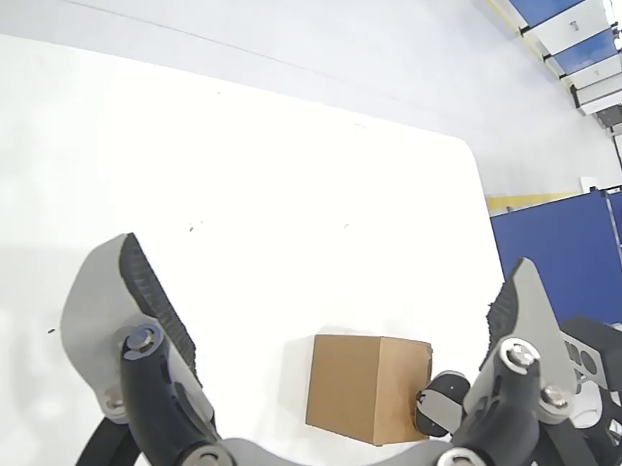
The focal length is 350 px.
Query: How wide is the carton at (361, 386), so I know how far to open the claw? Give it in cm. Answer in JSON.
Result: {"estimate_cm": 9.4}
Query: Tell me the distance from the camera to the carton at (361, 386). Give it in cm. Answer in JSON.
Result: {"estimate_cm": 27.5}
